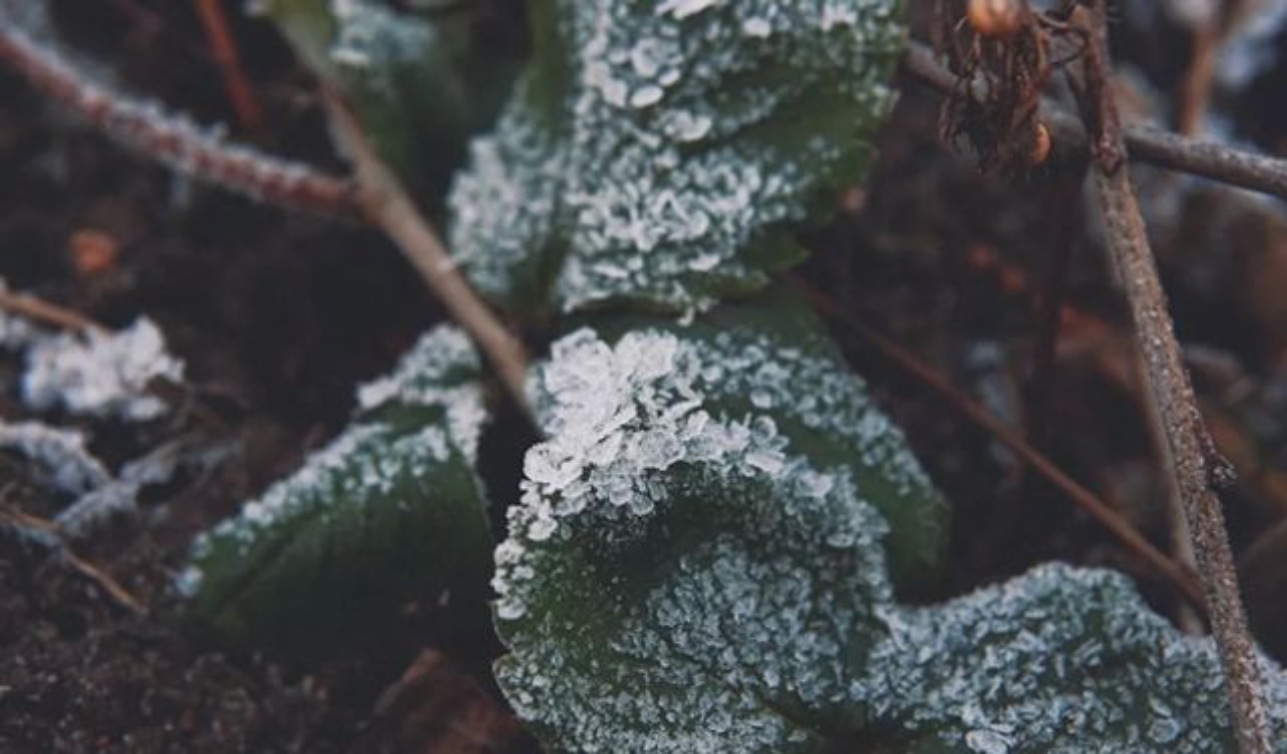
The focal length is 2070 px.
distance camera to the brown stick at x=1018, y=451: 25.9cm
